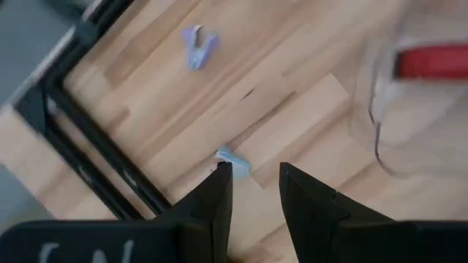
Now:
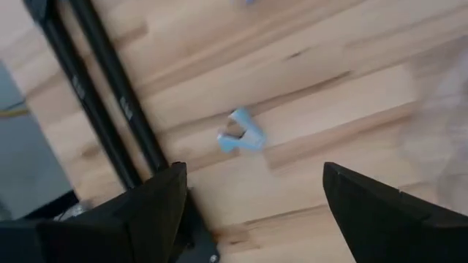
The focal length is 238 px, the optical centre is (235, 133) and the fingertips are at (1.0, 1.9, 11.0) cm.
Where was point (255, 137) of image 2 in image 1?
[241, 166]
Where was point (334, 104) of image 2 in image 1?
[291, 120]
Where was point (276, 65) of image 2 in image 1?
[236, 105]
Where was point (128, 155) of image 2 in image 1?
[142, 217]
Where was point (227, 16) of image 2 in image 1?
[187, 82]
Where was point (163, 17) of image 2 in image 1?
[139, 99]
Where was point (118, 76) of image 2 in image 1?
[116, 155]
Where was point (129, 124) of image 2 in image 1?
[136, 191]
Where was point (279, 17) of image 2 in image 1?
[227, 69]
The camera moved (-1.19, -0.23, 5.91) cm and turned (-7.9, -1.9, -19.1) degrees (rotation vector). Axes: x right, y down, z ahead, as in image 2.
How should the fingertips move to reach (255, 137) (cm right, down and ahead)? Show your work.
Same point in image 1: (241, 166)
Lens distortion: small
With the camera's turn undone = (241, 166) rotated by (7.9, 1.9, 19.1) degrees = (243, 135)
Disparity in x = 243 − 255 = -12 px
Pixels from centre = 243 − 235 = 8 px
Depth = (focal length × move right − pixels from centre × move ahead) / disparity = (238 × (-1.19) − 8 × 5.91) / (-12) = (-283.22 − 47.28) / (-12) = -330.5 / (-12) = 27.5 cm
Right of the camera = (x − centre x) × depth / focal length = (255 − 235) × 27.5 / 238 = 2.3 cm
Down from the camera = (y − centre y) × depth / focal length = (137 − 133) × 27.5 / 238 = 0.5 cm
From the fingertips = (right, down, depth) − fingertips = (2.3, 0.5, 27.5) − (1.0, 1.9, 11.0) = (1.3, -1.4, 16.5) cm
Would closing now pinch that exact spot? no
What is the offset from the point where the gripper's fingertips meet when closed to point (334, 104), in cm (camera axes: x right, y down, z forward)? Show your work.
Same point in image 1: (291, 120)
Lens distortion: small
With the camera's turn undone = (291, 120) rotated by (7.9, 1.9, 19.1) degrees = (307, 108)
Disparity in x = 307 − 334 = -27 px
Pixels from centre = 307 − 235 = 72 px
Depth = (focal length × move right − pixels from centre × move ahead) / disparity = (238 × (-1.19) − 72 × 5.91) / (-27) = (-283.22 − 425.52) / (-27) = -708.74 / (-27) = 26.2 cm
Right of the camera = (x − centre x) × depth / focal length = (334 − 235) × 26.2 / 238 = 10.9 cm
Down from the camera = (y − centre y) × depth / focal length = (104 − 133) × 26.2 / 238 = -3.2 cm
From the fingertips = (right, down, depth) − fingertips = (10.9, -3.2, 26.2) − (1.0, 1.9, 11.0) = (9.9, -5.1, 15.2) cm
Would closing now pinch that exact spot? no
